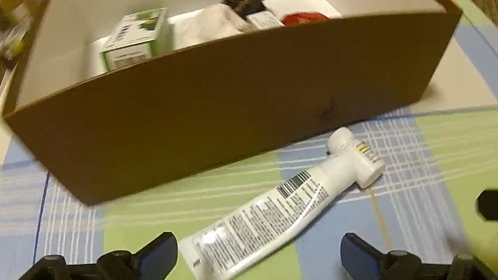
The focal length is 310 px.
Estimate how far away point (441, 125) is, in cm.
27.7
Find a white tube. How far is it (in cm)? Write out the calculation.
Position in the image: (264, 227)
Opposite edges: (267, 190), (298, 234)
Apparent span = √((298 − 267)² + (234 − 190)²) = 54 px
Actual span ≈ 4.0 cm
Distance from the camera = focal length × actual span ÷ apparent span = 310 × 4.0 ÷ 54 = 23.0 cm
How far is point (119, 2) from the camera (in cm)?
31.9
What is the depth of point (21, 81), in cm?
16.0
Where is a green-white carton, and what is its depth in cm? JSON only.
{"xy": [136, 37], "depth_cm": 26.5}
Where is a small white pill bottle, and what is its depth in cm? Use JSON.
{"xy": [355, 156], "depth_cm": 22.8}
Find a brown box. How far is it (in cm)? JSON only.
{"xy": [227, 115], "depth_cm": 20.4}
